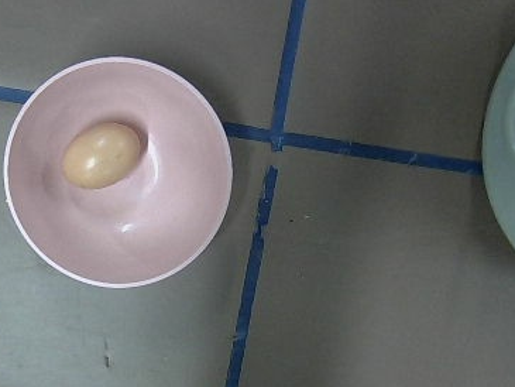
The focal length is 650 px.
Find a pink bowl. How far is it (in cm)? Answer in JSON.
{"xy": [126, 235], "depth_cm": 49.2}
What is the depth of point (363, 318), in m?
0.517
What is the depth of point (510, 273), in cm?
51.0
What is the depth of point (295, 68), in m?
0.481
